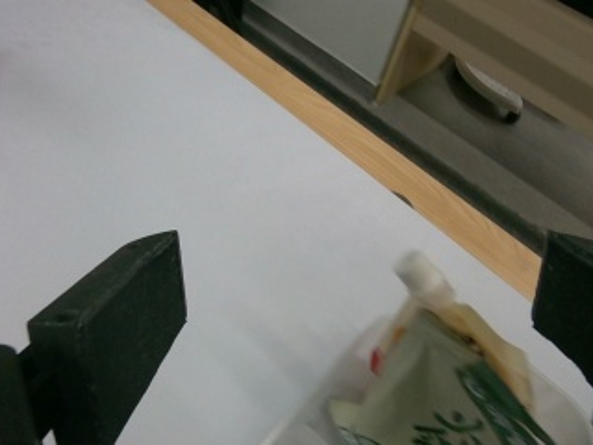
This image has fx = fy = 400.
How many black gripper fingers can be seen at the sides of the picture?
Two gripper fingers

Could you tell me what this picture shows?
A gripper's black fingers are open above a white table with a wood-coloured edge, where a pale container holds a green packet and other items, with a grey floor and some furniture beyond.

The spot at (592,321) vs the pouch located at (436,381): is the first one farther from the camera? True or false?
false

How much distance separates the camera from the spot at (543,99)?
122.0 centimeters

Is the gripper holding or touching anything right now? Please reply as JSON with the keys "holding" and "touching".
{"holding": null, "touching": null}

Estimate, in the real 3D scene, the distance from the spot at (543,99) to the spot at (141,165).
128.9 centimeters

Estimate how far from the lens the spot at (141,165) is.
39.8 centimeters

